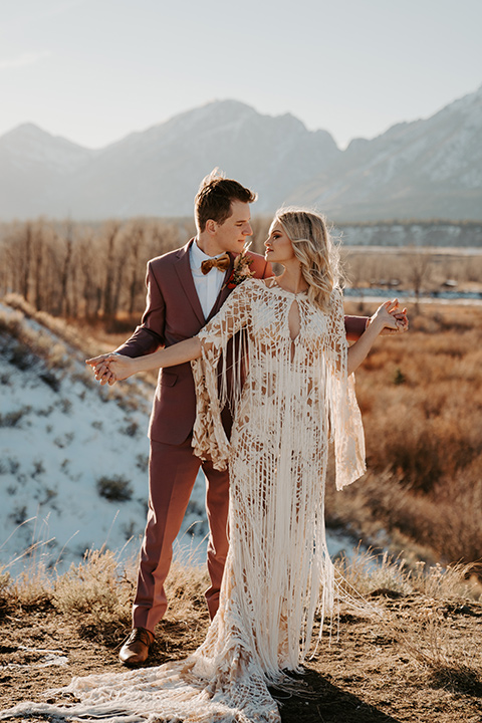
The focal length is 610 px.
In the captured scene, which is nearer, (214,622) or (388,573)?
(214,622)

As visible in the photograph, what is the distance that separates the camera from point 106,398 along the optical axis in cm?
1147

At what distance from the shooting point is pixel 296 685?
2697mm

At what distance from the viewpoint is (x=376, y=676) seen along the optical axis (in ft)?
9.27

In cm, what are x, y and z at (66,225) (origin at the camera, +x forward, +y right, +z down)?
(4597, -1308, -1022)

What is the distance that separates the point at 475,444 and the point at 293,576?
14.8 m

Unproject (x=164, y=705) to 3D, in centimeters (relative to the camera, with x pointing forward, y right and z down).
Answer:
(238, -30, 134)

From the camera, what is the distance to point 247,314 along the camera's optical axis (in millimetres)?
2811

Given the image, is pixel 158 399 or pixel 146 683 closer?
pixel 146 683

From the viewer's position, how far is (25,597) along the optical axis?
12.1ft

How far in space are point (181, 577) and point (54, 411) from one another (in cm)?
638

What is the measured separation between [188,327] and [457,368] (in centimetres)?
2235

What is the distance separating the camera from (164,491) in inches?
119

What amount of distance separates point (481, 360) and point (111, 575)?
23006 millimetres

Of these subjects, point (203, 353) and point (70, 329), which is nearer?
point (203, 353)

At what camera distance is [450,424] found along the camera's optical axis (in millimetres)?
17172

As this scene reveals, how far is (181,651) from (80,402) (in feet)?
25.8

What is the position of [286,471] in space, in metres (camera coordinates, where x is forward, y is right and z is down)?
(2.80, 0.21, 0.50)

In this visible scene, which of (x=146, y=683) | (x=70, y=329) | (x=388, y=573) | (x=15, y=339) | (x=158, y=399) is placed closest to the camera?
(x=146, y=683)

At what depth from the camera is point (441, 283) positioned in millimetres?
65938

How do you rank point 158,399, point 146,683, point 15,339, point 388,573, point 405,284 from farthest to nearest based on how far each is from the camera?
point 405,284 > point 15,339 > point 388,573 > point 158,399 > point 146,683

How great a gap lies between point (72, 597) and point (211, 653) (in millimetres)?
1277

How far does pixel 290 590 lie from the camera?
280 cm
